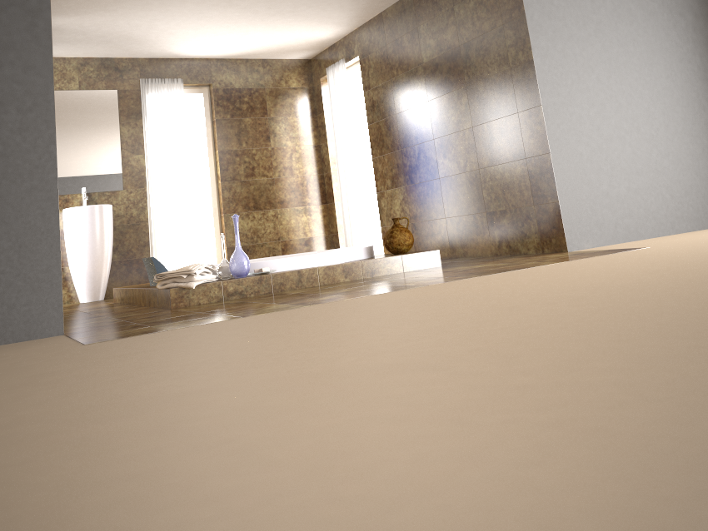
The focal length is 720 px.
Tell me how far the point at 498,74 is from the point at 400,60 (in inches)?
58.5

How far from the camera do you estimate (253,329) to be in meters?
2.84

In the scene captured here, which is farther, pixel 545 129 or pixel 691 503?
pixel 545 129

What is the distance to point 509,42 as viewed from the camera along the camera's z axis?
5385 mm

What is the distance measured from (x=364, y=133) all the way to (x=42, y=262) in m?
5.27

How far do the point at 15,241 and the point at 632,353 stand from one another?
3.06m

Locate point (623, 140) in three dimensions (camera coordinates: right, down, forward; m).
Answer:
(2.11, -0.96, 5.57)

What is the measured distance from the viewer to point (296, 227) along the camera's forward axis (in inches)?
332

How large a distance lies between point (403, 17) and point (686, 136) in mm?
2731

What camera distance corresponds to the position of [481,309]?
2534mm

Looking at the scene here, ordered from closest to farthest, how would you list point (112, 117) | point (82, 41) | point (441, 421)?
point (441, 421)
point (82, 41)
point (112, 117)

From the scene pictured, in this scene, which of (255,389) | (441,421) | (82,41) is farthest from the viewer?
(82,41)

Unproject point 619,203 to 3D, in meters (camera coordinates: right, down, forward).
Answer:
(2.01, -0.46, 5.50)

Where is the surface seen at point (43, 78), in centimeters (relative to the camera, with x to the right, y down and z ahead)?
(-162, -95, 364)

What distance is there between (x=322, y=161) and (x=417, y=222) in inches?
82.3

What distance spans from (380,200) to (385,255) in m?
1.98

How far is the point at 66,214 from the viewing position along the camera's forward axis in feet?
23.0

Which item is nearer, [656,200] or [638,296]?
[638,296]

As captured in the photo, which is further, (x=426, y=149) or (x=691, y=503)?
(x=426, y=149)

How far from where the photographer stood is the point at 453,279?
404cm

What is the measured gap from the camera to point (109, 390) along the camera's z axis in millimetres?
1869

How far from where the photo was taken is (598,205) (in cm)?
540

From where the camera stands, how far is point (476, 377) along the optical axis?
146 cm
